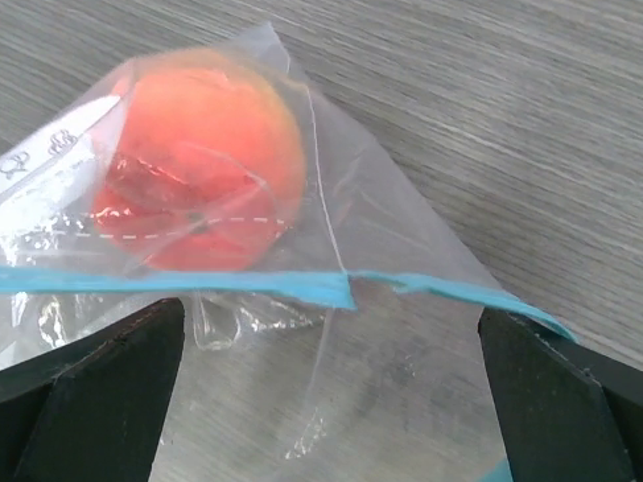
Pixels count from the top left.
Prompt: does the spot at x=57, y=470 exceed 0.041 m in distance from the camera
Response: Yes

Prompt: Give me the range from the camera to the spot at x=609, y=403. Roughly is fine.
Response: 0.08 m

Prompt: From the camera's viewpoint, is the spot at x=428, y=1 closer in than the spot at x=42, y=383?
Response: No

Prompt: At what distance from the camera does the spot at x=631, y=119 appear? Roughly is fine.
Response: 0.19 m

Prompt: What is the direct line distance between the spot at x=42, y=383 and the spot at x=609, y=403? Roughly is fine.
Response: 0.09 m

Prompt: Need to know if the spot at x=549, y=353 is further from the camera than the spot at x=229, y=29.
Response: No

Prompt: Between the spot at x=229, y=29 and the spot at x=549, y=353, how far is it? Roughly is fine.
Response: 0.21 m

